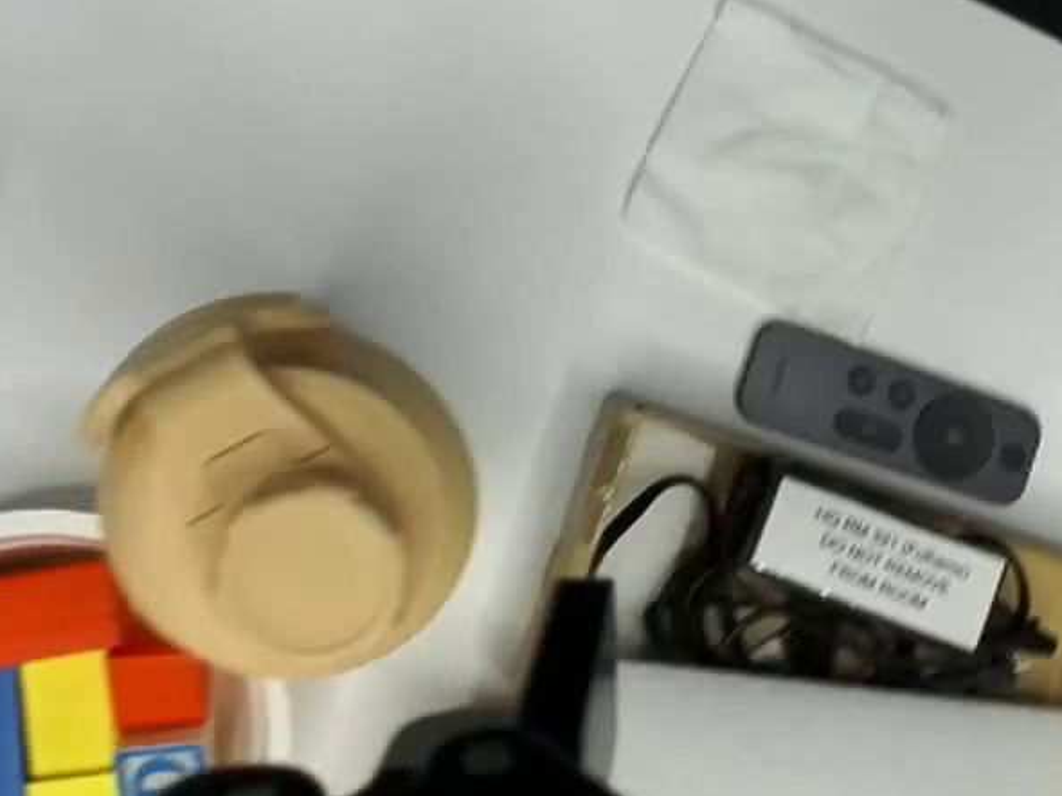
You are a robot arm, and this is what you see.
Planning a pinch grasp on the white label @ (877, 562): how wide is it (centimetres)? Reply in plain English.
In reality, the white label @ (877, 562) is 4.0 cm wide.
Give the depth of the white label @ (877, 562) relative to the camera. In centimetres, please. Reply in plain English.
From the lens, the white label @ (877, 562) is about 51.9 cm away.
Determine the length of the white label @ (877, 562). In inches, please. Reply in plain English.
Along its longest axis, the white label @ (877, 562) measures 4.0 in.
